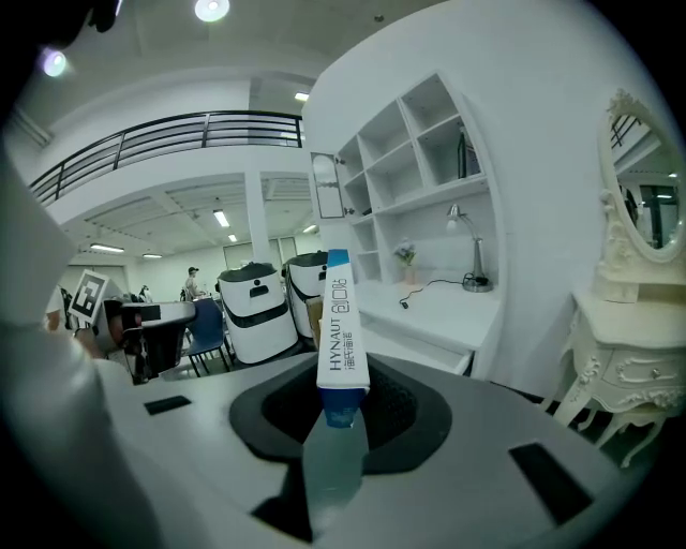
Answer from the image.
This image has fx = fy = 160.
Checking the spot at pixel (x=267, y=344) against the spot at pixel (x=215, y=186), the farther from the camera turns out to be the spot at pixel (x=215, y=186).
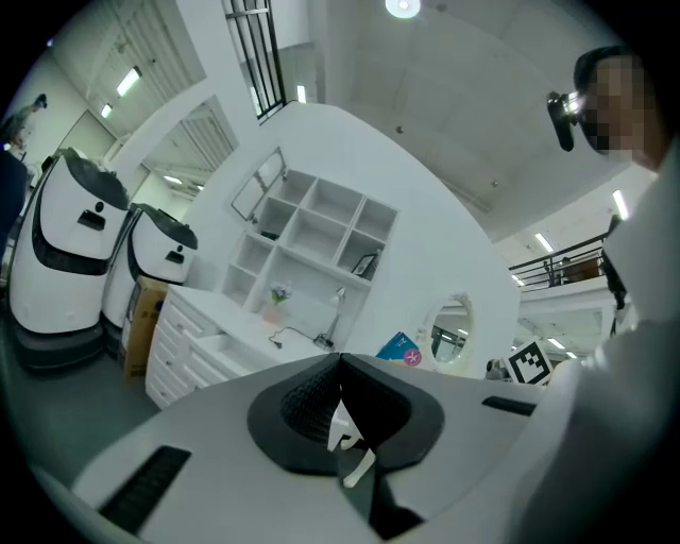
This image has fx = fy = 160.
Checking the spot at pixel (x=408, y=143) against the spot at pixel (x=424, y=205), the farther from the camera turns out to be the spot at pixel (x=408, y=143).
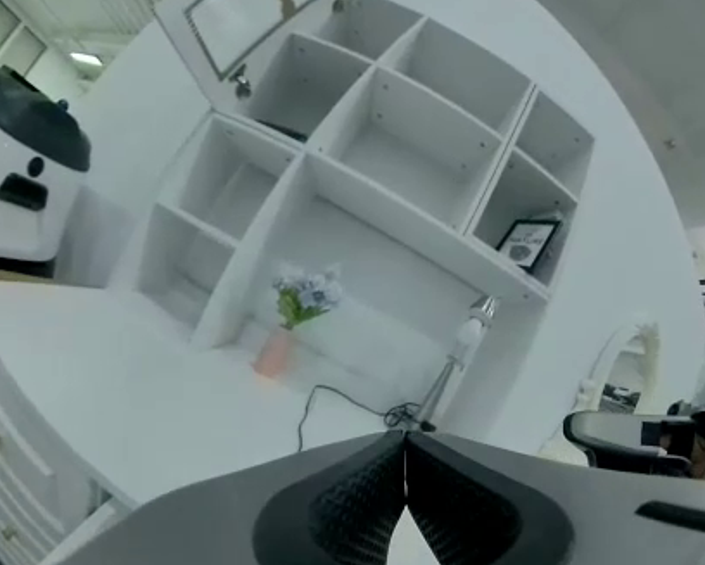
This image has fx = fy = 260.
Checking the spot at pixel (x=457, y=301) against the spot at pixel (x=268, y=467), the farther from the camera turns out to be the spot at pixel (x=457, y=301).
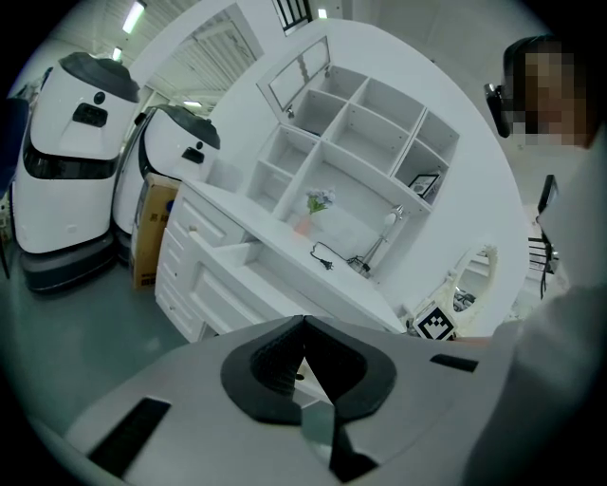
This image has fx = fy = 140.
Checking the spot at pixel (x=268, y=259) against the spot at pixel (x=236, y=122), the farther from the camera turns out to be the spot at pixel (x=236, y=122).
